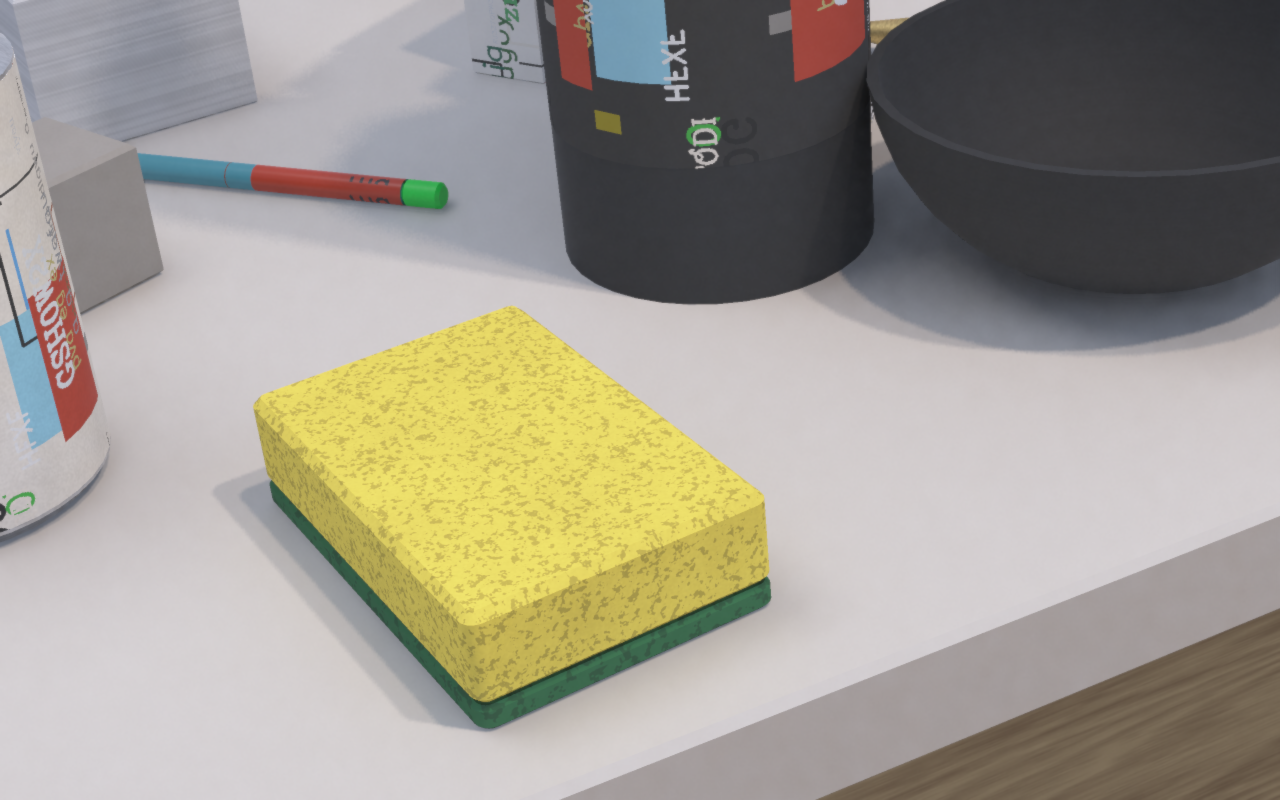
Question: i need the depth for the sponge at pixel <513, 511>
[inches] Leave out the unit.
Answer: 17.3

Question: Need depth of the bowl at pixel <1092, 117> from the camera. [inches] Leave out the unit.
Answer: 24.2

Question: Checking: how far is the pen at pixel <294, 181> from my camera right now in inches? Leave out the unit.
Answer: 25.5

